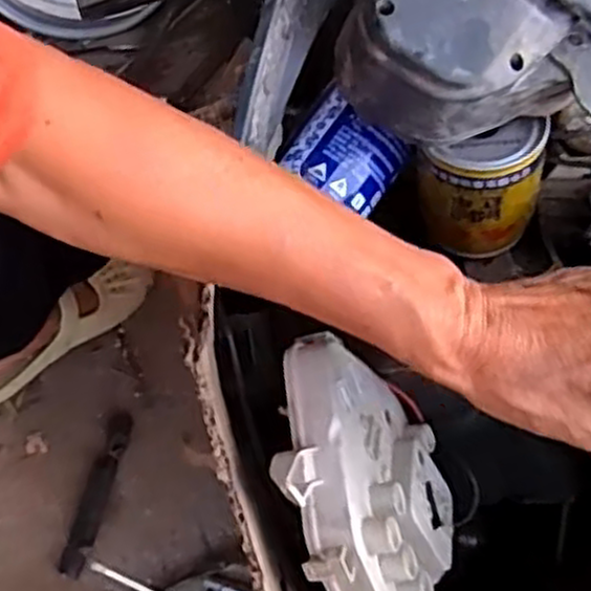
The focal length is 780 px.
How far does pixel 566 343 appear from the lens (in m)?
0.339

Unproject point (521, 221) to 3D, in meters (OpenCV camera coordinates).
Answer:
(0.124, -0.043, 0.464)

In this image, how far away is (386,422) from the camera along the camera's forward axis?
1.589ft

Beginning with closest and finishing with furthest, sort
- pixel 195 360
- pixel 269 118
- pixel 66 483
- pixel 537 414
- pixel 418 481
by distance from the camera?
pixel 537 414, pixel 269 118, pixel 195 360, pixel 418 481, pixel 66 483

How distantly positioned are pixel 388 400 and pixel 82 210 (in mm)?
258

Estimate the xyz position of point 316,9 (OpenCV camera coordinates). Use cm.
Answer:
(1.1, -14.5, 38.9)

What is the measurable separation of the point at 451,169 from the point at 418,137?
2.9cm

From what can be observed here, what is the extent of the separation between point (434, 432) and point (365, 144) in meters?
0.188

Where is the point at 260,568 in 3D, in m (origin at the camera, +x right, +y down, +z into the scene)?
(-0.020, 0.136, 0.417)

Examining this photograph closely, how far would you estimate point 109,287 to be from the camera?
2.629ft

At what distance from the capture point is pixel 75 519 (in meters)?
0.756

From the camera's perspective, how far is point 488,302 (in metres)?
0.350

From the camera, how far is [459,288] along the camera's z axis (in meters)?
0.347

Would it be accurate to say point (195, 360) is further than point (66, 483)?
No

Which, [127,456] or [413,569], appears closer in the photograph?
[413,569]

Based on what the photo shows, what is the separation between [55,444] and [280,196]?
0.560 meters

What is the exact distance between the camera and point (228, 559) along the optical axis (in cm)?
75.7

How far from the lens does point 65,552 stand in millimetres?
747

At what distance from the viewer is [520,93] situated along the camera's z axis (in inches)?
15.14

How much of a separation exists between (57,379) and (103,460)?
10.3 centimetres

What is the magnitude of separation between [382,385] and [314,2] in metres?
0.230

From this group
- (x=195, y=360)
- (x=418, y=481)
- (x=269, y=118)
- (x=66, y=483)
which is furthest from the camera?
(x=66, y=483)

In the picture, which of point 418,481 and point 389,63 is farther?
point 418,481
